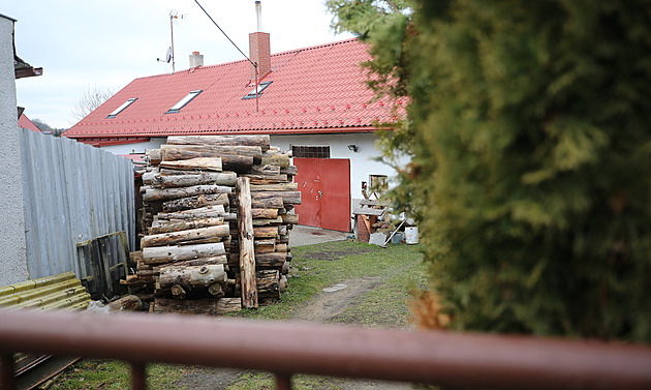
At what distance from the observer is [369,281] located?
9273 millimetres

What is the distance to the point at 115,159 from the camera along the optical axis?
9.23 meters

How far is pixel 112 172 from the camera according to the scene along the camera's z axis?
29.8 feet

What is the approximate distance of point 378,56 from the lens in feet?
7.47

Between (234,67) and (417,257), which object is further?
(234,67)

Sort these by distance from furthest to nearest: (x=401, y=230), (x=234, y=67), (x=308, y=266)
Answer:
(x=234, y=67)
(x=401, y=230)
(x=308, y=266)

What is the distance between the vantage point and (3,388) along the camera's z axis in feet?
3.91

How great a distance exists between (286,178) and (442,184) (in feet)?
25.8

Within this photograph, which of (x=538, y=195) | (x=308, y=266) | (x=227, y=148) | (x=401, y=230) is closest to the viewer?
(x=538, y=195)

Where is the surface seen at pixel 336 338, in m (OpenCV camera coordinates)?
(0.02, 0.29, 0.94)

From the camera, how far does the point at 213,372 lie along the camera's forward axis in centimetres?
540

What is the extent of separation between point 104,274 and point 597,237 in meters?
7.97

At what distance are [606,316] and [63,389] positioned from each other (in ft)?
17.6

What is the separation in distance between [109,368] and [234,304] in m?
2.21

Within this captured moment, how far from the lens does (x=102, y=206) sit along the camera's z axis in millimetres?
8398

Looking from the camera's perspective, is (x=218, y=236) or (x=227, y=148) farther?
(x=227, y=148)

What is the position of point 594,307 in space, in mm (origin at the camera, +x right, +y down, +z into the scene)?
(628, 263, 1111)

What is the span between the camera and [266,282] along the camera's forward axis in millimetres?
7734

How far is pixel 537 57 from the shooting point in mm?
1025

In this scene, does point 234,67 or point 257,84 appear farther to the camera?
point 234,67

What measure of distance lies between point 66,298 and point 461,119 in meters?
6.25

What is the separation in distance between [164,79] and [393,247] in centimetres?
1904

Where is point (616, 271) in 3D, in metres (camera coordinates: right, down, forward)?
(0.66, 0.17, 1.08)
